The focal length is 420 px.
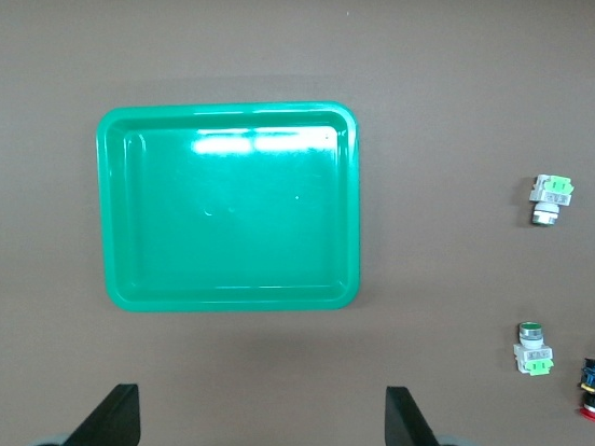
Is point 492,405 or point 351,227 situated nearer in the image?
point 351,227

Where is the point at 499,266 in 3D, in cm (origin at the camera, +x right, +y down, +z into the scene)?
(27.3, 5.9, 56.4)

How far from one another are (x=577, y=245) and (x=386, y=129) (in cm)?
30.0

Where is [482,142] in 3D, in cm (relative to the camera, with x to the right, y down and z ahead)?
(24.2, -10.5, 55.3)

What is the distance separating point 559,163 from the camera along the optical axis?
55.4 cm

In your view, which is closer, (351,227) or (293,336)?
(351,227)

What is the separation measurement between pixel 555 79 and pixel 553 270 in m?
0.251

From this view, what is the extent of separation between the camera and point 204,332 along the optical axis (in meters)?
0.576

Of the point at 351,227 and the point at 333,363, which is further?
the point at 333,363

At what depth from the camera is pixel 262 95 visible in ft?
1.816

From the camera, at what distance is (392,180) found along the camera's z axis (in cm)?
55.8

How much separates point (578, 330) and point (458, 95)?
358mm

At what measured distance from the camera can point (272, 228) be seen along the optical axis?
563mm

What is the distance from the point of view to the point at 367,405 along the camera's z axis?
58.0cm

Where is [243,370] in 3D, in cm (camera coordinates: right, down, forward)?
(-7.7, 20.7, 57.9)

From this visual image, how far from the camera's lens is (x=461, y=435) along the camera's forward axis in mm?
581

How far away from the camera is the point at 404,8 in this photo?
21.37 inches

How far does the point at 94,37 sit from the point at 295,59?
0.268 meters

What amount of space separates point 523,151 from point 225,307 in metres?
0.440

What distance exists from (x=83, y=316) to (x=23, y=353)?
0.357 feet

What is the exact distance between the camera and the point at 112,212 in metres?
0.541
